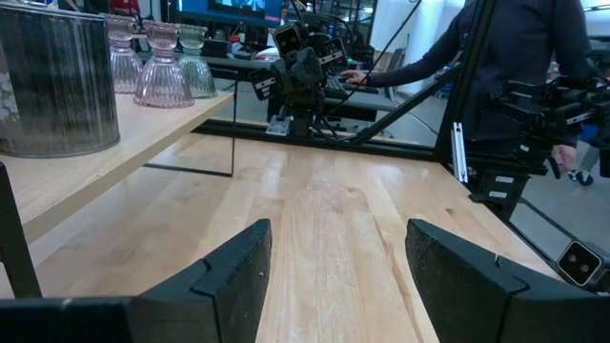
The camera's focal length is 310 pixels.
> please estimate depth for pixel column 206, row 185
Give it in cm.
51.3
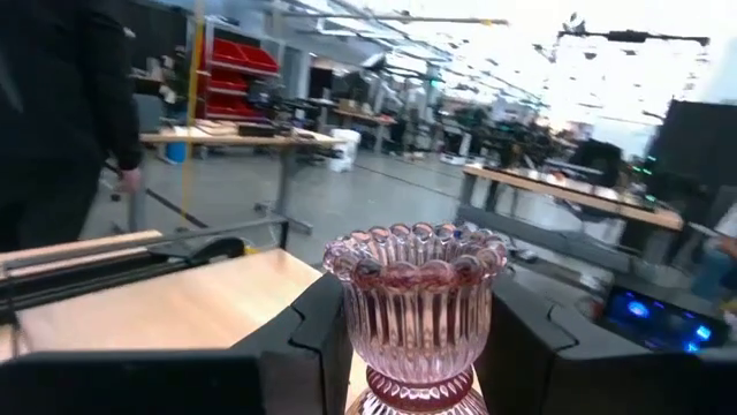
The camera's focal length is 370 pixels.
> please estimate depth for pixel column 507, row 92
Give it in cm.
501.2
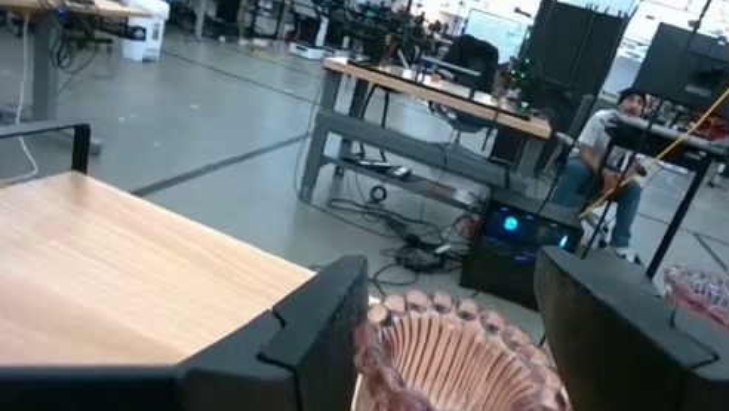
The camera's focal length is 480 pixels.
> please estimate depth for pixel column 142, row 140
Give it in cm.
299.2
